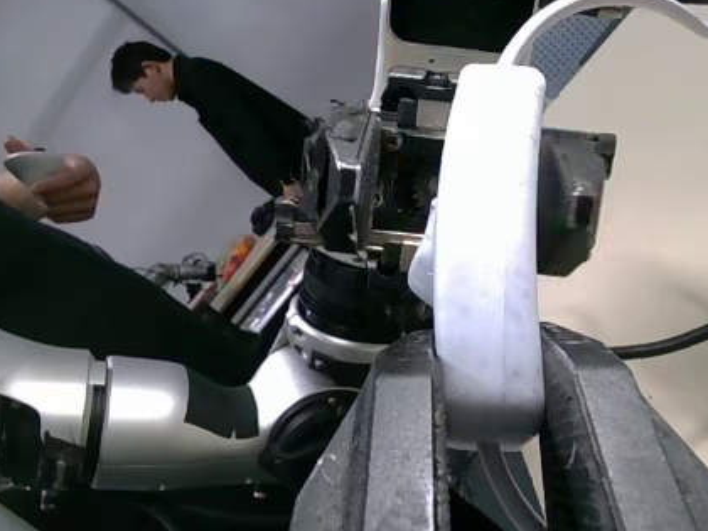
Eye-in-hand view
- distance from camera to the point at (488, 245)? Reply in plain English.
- Looks like 3.4 inches.
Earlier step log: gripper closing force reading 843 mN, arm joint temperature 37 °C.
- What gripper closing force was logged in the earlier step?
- The logged gripper closing force was 843 mN.
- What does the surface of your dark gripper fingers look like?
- They are dark grey with angular faces and some light scuffs and scratches.
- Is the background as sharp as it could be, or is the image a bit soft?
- A bit soft and grainy
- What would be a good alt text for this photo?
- A robot gripper holds a long white object with a cord, with a robot arm and people in the background.
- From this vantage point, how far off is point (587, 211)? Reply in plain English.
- 4.5 inches, roughly.
